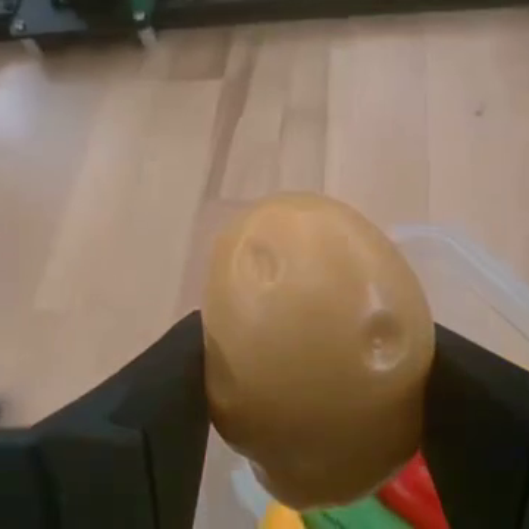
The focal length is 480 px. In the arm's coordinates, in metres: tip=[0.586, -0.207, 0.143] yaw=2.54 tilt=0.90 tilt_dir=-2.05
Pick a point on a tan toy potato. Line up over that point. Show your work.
Tan toy potato: at (316, 346)
Spot straight below the gripper: (298, 342)
Gap right in the picture ≈ 0.004 m
Gap up in the picture ≈ -0.012 m
Picture right, in the arm's axes = (cos(yaw), sin(yaw)) = (cos(2.54), sin(2.54)) = (-0.824, 0.566)
Picture up, in the arm's axes = (-sin(yaw), cos(yaw)) = (-0.566, -0.824)
Move = gap right * picture right + gap up * picture up = 0.004 * (-0.824, 0.566) + (-0.012) * (-0.566, -0.824) = (0.003, 0.012) m
New position = tip + move = (0.586, -0.207) + (0.003, 0.012) = (0.589, -0.195) m
Distance to move = sqrt(0.003^2 + 0.012^2) = 0.012 m
Lined up already (within 0.02 m)? 0.012 < 0.02, so yes
